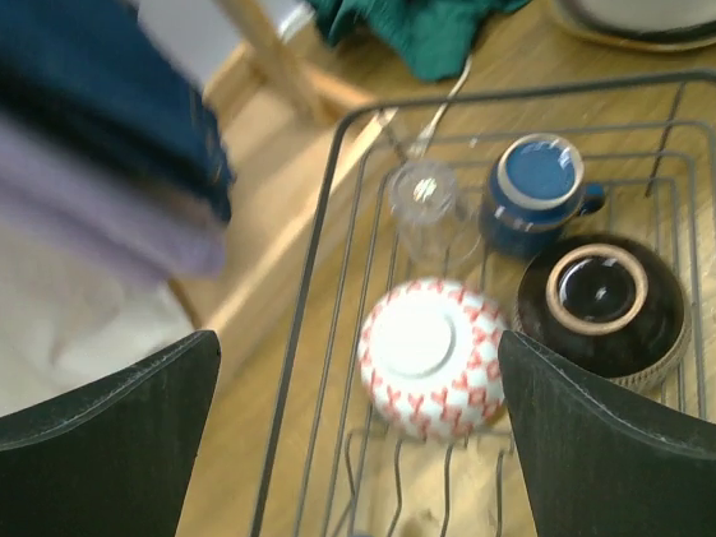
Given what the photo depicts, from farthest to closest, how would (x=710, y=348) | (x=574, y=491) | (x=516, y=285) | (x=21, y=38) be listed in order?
1. (x=516, y=285)
2. (x=710, y=348)
3. (x=21, y=38)
4. (x=574, y=491)

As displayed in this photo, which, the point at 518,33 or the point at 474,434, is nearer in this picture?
the point at 474,434

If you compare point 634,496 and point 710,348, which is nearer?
point 634,496

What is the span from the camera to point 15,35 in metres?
0.228

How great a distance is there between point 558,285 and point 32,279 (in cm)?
44.5

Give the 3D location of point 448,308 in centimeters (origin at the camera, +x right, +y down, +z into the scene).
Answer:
(6.0, 2.6, 32.8)

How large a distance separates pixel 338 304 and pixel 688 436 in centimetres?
37.6

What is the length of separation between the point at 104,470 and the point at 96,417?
10mm

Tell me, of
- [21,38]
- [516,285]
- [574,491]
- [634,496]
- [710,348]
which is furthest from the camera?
[516,285]

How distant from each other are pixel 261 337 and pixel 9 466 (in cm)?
39.6

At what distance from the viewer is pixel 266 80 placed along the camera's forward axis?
58.3cm

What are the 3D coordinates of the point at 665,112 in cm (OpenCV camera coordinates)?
(24.9, -12.6, 39.5)

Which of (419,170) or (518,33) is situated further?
(518,33)

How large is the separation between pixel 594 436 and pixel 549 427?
0.88 inches

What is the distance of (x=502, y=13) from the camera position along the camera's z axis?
0.499 m

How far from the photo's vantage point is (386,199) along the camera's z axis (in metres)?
0.469

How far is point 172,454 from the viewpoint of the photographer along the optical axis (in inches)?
4.69

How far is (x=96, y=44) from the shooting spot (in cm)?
27.4

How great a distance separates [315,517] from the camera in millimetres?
382

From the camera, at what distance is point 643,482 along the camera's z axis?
0.067m

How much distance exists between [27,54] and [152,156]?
74 mm

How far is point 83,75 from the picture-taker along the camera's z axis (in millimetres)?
250

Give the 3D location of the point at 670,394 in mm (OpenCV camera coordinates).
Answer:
(208, 84, 320)
